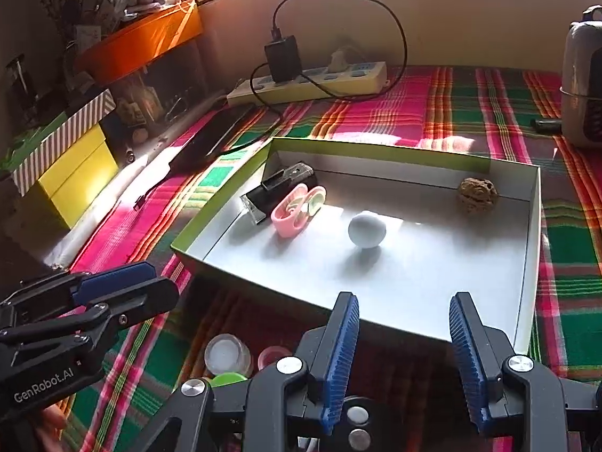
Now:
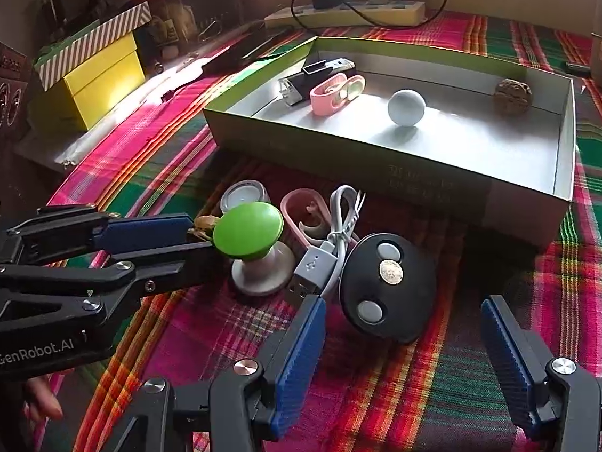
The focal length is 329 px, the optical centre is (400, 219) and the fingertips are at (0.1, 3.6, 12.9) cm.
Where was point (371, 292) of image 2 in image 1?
out of view
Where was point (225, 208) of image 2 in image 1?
[208, 363]
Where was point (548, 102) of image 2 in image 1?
[515, 193]
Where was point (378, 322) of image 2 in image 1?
out of view
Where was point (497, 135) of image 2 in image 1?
[462, 245]
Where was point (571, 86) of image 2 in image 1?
[538, 172]
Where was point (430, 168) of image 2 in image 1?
[390, 331]
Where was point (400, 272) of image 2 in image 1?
[368, 439]
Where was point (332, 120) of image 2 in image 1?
[297, 244]
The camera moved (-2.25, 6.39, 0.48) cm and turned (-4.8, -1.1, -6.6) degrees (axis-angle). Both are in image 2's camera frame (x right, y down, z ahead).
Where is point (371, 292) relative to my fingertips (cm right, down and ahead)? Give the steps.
In image 1: out of view, so can't triangulate
Depth by eye ≈ 12.4 cm
Right of the camera = (x - centre x) · depth / focal length = (371 - 400) · 12.4 / 329 = -1.1 cm
Down from the camera = (y - centre y) · depth / focal length = (292 - 219) · 12.4 / 329 = 2.8 cm
From the fingertips = (right, down, depth) - fingertips = (-1.1, 2.8, 12.4) - (0.1, 3.6, 12.9) = (-1.2, -0.8, -0.5) cm
Would the fingertips close on that exact spot? yes
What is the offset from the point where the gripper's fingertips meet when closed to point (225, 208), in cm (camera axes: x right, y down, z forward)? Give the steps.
In image 1: (208, 363)
Lens distortion: too large to triangulate
Depth by eye ≈ 15.9 cm
Right of the camera ≈ -9.5 cm
Down from the camera ≈ -0.6 cm
From the fingertips = (right, down, depth) - fingertips = (-9.5, -0.6, 15.9) - (0.1, 3.6, 12.9) = (-9.6, -4.2, 3.0) cm
Would the fingertips close on that exact spot? no
